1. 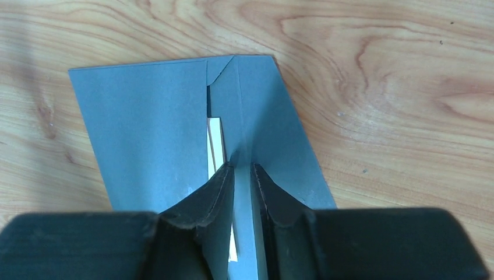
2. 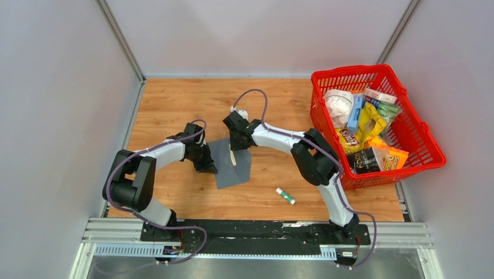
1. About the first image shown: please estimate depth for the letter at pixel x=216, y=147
15.0 centimeters
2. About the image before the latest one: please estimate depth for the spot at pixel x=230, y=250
17.6 centimeters
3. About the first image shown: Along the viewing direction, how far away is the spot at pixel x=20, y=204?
21.7 centimeters
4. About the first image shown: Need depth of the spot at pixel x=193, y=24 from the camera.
13.0 centimeters
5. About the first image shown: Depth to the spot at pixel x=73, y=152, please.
18.1 centimeters
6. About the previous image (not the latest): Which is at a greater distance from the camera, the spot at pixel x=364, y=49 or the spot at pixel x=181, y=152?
The spot at pixel x=181, y=152
